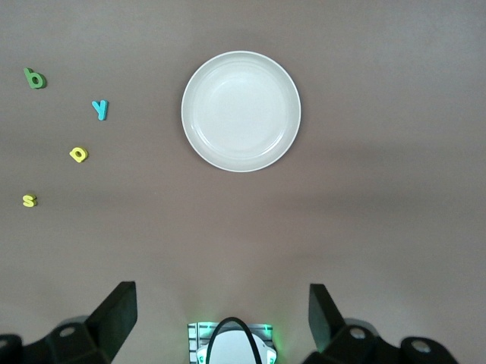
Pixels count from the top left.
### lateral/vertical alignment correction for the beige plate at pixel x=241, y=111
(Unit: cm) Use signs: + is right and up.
[0.8, 14.3]

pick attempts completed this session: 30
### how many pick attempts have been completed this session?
30 pick attempts have been completed.

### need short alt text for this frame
Colorful letters and dish on plain surface

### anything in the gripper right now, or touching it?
nothing, it's empty

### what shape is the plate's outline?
It's round.

